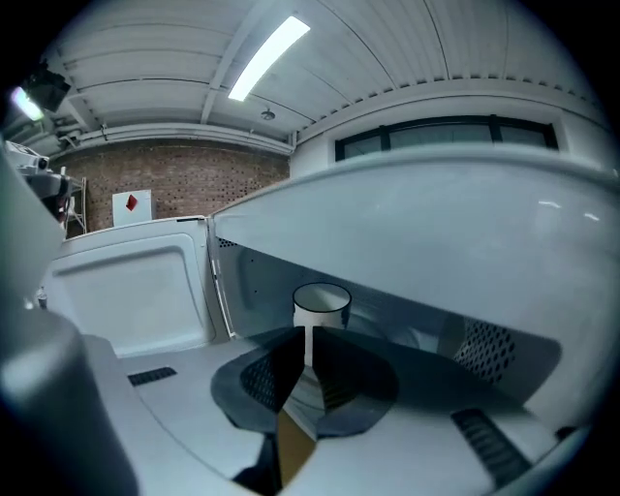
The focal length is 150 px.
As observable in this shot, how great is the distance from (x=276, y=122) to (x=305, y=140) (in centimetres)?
72.8

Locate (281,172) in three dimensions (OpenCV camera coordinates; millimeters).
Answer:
(-598, -1919, 3106)

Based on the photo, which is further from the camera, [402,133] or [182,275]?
[402,133]

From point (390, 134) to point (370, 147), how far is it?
1.411ft

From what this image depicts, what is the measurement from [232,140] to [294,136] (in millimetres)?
1268

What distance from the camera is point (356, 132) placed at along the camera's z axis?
6.899 feet

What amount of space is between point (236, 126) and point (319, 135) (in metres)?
1.63

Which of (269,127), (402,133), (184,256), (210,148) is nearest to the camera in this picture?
(184,256)

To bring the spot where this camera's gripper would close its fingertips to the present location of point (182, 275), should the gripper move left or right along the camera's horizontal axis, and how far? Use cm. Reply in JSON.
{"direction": "left", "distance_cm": 19.9}

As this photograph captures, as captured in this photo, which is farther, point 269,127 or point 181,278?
point 269,127

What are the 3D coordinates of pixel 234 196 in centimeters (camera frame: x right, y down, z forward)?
(-139.8, -115.1, 255.4)

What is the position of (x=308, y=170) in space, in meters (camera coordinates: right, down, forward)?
(0.028, -1.797, 2.815)

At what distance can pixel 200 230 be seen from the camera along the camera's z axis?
0.20m

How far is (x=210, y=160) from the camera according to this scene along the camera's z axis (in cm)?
208.7

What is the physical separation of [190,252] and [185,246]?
0.01 m

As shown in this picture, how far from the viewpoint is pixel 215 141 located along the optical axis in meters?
2.04

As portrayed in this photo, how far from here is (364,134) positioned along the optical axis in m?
2.11

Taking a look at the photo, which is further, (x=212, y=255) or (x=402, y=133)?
(x=402, y=133)

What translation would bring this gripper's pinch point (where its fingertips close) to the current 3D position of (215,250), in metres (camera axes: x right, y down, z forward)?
(-0.144, -0.062, 0.113)

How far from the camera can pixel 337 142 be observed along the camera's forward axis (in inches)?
98.56

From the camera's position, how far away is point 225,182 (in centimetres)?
236.6

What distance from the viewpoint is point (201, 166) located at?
2015 mm

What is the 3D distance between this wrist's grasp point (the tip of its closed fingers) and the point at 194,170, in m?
3.08

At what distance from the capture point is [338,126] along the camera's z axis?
6.815ft

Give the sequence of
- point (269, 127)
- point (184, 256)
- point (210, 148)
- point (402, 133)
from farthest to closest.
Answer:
point (269, 127)
point (210, 148)
point (402, 133)
point (184, 256)

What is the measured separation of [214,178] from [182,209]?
79.1 cm
